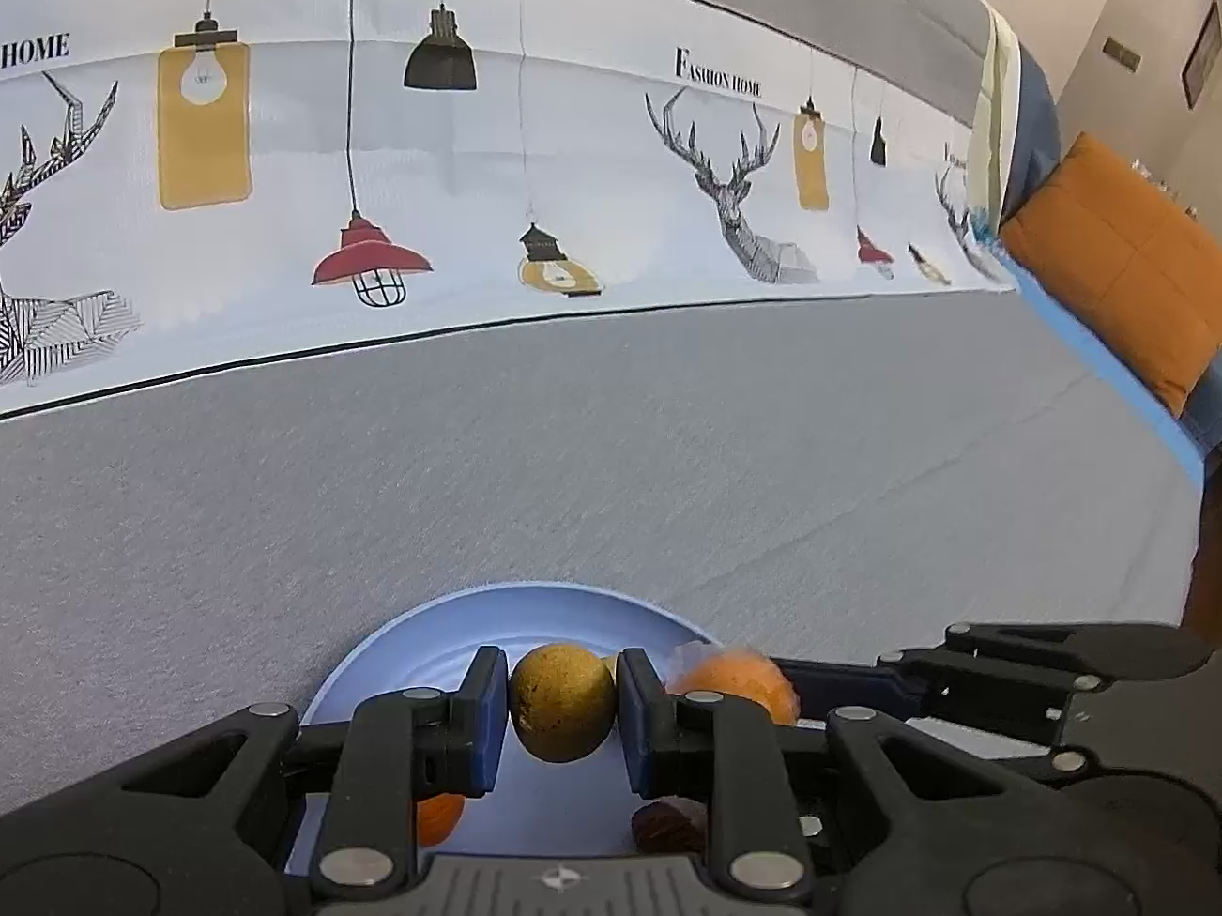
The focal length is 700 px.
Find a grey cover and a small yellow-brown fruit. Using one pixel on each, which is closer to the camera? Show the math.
Grey cover: at (62, 589), depth ≈ 22.4 cm
Small yellow-brown fruit: at (563, 695), depth ≈ 13.6 cm
Depths: 13.6 < 22.4
Closer to the camera: small yellow-brown fruit
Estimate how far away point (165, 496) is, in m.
0.270
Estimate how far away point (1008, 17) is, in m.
1.032
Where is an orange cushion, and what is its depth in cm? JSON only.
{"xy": [1105, 242], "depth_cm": 102.5}
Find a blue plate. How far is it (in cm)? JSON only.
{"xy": [578, 805], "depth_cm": 23.6}
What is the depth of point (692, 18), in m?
0.527
